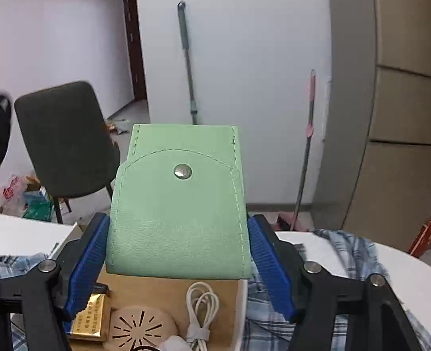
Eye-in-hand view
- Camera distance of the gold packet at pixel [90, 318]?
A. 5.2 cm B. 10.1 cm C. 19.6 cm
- C
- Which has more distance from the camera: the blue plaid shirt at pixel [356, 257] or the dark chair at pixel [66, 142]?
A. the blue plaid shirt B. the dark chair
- B
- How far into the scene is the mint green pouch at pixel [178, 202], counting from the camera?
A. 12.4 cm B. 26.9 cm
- A
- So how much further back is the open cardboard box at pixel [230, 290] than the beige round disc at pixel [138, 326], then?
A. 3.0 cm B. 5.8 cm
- B
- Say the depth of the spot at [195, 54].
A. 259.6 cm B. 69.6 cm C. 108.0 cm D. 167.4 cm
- C
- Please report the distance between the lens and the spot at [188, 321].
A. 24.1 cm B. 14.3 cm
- A
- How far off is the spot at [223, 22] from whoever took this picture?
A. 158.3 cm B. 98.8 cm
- B
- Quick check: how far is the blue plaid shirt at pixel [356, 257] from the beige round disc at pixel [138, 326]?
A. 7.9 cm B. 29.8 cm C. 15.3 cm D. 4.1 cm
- B
